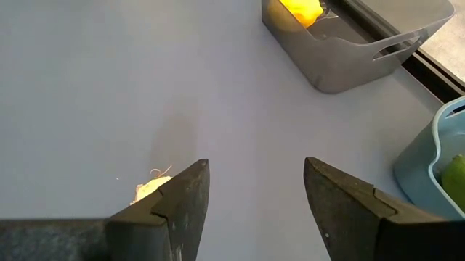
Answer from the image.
Q: Compute the depth of the grey basket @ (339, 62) in camera coordinates.
A: Relative to the camera, the grey basket sits at a depth of 9.5 inches.
Q: Before grasping the grey basket, what lateral and vertical alignment move is needed?
A: The lateral and vertical move bringing the gripper in line with the grey basket is 3.9 inches right and 1.4 inches up.
